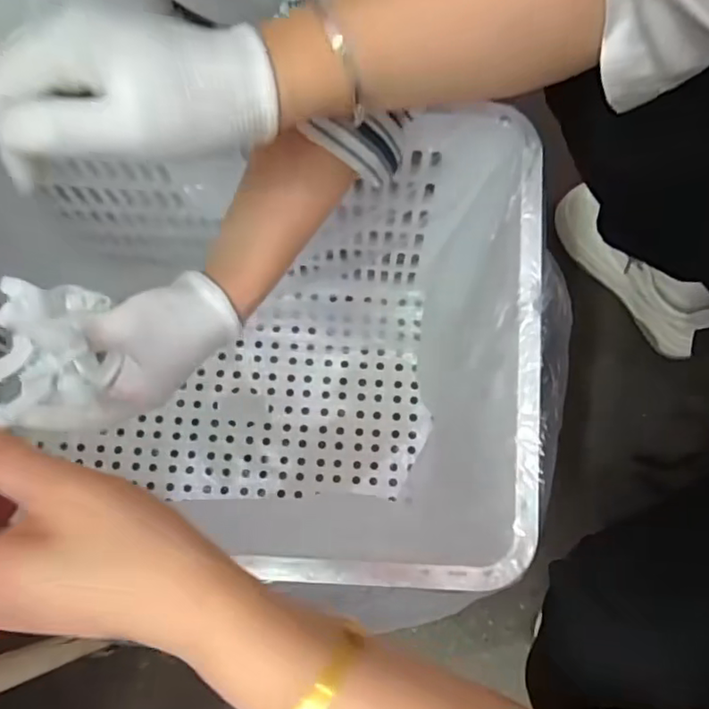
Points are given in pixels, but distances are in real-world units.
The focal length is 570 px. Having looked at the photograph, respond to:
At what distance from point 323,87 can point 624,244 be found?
434 millimetres

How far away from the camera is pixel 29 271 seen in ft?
2.212

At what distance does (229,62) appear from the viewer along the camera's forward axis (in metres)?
0.299

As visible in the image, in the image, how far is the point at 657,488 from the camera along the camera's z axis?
0.672 m

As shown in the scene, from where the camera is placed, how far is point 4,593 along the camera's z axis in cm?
19.4

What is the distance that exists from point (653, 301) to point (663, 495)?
9.24 inches

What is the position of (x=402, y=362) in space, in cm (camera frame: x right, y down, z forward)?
(6.2, 2.0, 71.9)

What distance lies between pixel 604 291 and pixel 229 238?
55.2 cm

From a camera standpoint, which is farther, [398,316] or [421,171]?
[398,316]

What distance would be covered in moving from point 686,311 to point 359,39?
21.07 inches

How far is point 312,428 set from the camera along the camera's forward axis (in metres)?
0.698

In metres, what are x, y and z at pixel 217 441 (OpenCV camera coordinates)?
(-0.164, 0.114, 0.693)

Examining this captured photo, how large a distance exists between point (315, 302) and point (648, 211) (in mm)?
382

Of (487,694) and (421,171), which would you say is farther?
(421,171)

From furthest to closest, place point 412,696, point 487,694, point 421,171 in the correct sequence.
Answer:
point 421,171
point 487,694
point 412,696

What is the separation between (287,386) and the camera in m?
0.714

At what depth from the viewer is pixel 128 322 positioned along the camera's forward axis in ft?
1.167

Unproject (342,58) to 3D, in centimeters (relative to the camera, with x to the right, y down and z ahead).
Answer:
(-0.5, -14.1, 31.4)

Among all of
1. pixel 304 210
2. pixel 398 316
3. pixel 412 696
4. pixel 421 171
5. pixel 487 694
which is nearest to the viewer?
pixel 412 696

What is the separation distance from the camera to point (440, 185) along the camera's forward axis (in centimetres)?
55.3

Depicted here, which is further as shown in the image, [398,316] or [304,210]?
[398,316]

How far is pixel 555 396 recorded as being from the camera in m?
0.391
